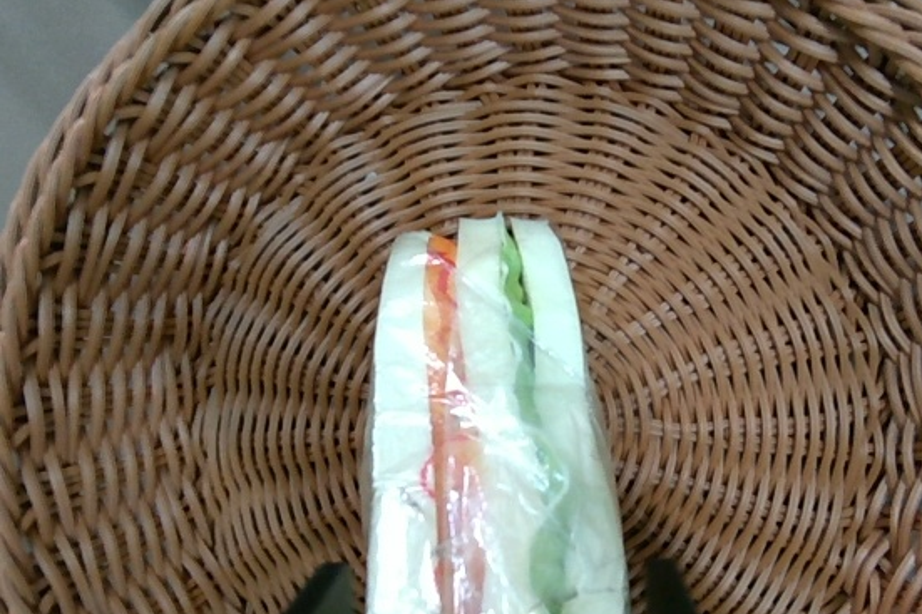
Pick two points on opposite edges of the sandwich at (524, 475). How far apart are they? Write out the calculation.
Actual span ~ 4.9 cm
Edges: (370, 475), (608, 475)
Apparent span = 608 - 370 = 238 px
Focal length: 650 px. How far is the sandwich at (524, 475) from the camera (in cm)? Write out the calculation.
Depth = focal length * actual span / apparent span = 650 * 4.9 / 238 = 13.4 cm
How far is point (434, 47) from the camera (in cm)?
19.3
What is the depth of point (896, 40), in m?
0.151
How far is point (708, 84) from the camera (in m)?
0.190
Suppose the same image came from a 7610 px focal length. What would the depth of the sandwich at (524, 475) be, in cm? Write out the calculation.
Depth = focal length * actual span / apparent span = 7610 * 4.9 / 238 = 156.7 cm
